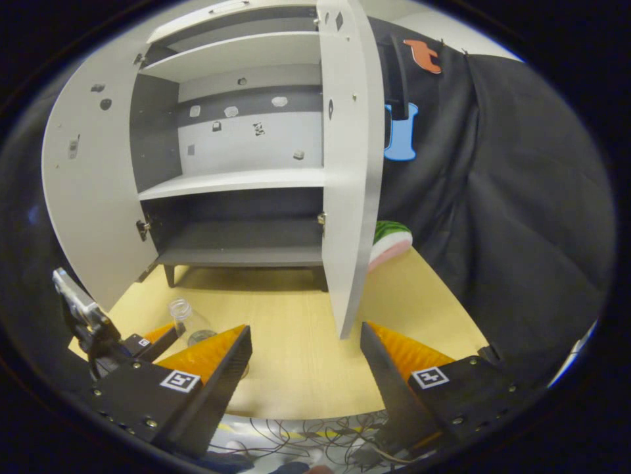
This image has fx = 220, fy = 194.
Input: Taking 20 centimetres as the threshold, is the point at (x=148, y=238) beyond it from the camera? Write 1 for yes and 0 for no.
Output: 1
Input: Range to the point at (x=262, y=126)? Give it in cm. Leave out the unit.
Output: 58.3
Input: What's the distance to the point at (x=370, y=314) from the camera position? Give it in cm. Leave out the unit.
Output: 51.0
